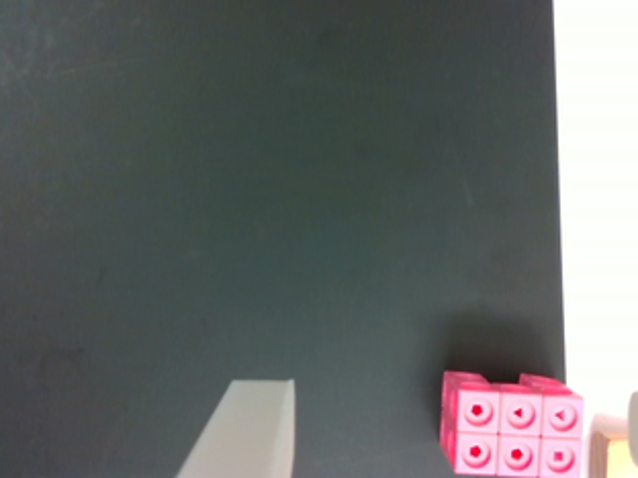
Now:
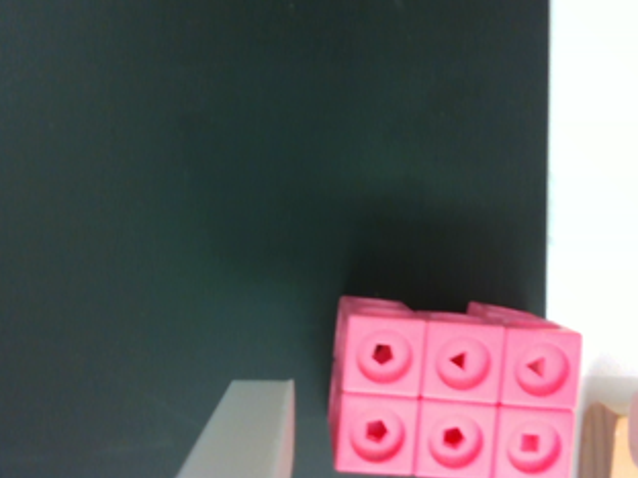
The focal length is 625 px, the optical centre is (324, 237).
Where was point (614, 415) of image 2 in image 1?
[607, 439]
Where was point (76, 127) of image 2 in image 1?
[291, 279]
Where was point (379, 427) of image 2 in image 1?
[476, 449]
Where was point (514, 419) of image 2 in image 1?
[549, 444]
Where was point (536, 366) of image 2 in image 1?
[560, 415]
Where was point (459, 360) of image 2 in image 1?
[518, 412]
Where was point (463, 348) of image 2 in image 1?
[520, 406]
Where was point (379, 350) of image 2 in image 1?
[475, 407]
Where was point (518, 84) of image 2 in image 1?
[544, 246]
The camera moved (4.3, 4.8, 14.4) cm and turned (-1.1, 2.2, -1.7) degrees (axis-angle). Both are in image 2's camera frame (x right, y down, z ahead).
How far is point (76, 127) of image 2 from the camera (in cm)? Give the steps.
In image 1: (291, 279)
Lens distortion: small
Corrected for the turn = (291, 279) rotated by (1.1, -2.2, 1.7) degrees = (266, 266)
Disparity in x = 266 - 76 = 190 px
Pixels from centre = 266 - 324 = -58 px
Depth = (focal length * move right - pixels from centre * move ahead) / disparity = (625 * 4.3 - (-58) * 14.4) / 190 = (2687.5 - (-835.2)) / 190 = 3522.7 / 190 = 18.5 cm
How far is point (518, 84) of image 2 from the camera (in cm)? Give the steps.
In image 1: (544, 246)
Lens distortion: small
Corrected for the turn = (544, 246) rotated by (1.1, -2.2, 1.7) degrees = (517, 240)
Disparity in y = 240 - 84 = 156 px
Pixels from centre = 240 - 237 = 3 px
Depth = (focal length * move down - pixels from centre * move ahead) / disparity = (625 * 4.8 - 3 * 14.4) / 156 = (3000 - 43.2) / 156 = 2956.8 / 156 = 19.0 cm
